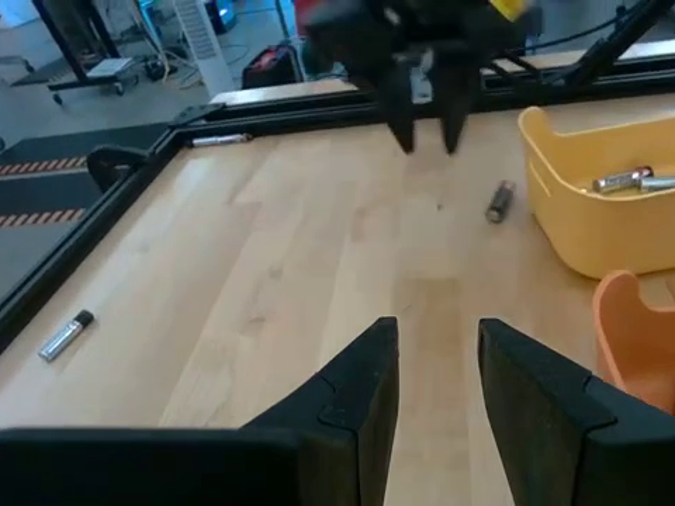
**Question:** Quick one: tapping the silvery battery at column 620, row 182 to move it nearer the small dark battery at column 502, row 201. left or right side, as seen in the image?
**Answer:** right

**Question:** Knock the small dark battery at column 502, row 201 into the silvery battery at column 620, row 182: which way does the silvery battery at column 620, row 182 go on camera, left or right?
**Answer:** right

